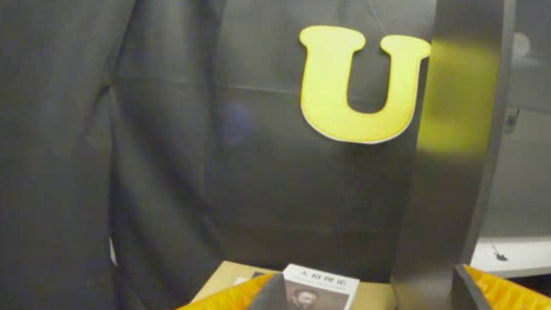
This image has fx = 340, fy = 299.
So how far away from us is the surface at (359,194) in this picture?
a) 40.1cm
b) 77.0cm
b
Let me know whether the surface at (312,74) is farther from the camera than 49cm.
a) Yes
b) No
a
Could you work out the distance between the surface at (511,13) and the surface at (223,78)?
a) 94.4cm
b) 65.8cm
b
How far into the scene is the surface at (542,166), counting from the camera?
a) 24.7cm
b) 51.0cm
b
